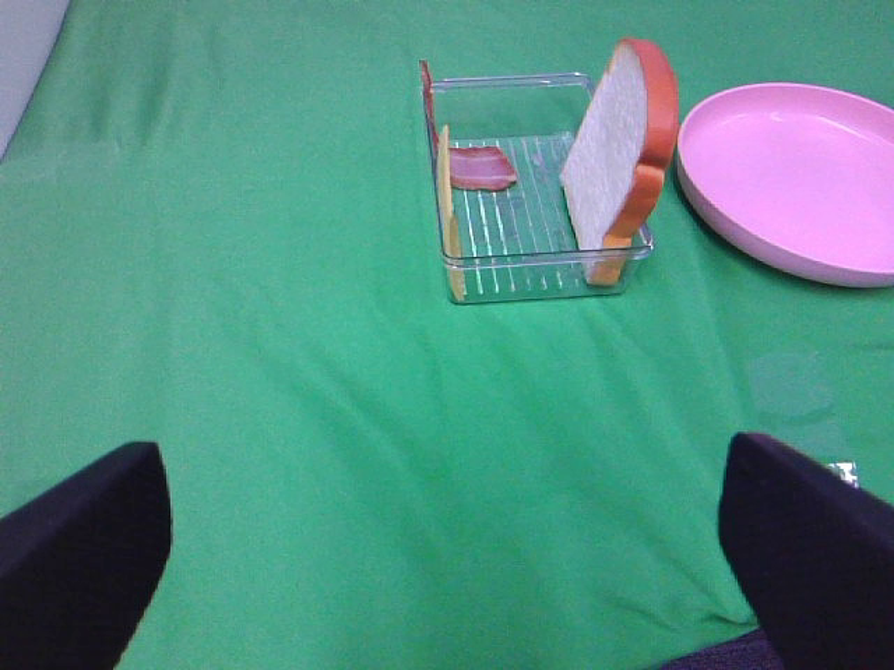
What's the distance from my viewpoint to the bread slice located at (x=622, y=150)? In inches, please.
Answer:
16.4
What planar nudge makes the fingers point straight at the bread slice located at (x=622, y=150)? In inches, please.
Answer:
right by 4.4 / up by 0.5
